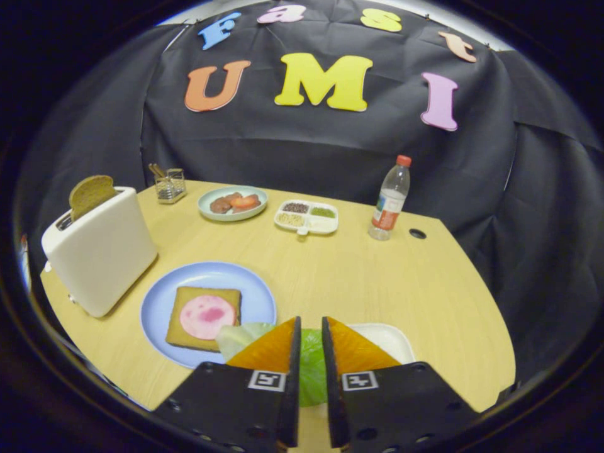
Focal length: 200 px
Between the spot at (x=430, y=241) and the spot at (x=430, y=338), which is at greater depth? The spot at (x=430, y=241)
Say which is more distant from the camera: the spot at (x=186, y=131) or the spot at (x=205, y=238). The spot at (x=186, y=131)
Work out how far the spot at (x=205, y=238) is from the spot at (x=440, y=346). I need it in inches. 20.3 inches
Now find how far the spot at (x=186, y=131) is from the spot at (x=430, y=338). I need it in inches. 44.0 inches
